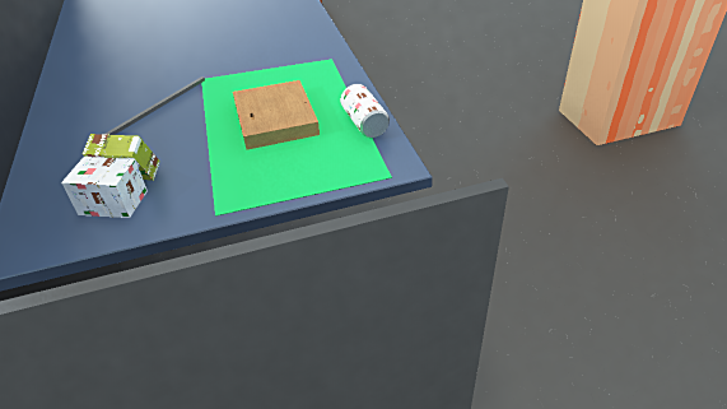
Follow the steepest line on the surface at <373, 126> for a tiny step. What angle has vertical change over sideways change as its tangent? 90 degrees
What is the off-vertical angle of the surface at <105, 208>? 0 degrees
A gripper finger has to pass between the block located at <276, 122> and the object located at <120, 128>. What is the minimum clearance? 5.4 in
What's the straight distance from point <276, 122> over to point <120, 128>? 13.4 in
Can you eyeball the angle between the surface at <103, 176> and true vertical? 90 degrees
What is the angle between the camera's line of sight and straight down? 47 degrees
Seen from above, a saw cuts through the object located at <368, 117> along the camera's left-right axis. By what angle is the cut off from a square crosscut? 20 degrees
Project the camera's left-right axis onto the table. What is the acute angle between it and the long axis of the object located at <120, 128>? 58 degrees
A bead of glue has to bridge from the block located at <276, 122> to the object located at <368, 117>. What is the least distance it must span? 2.5 in
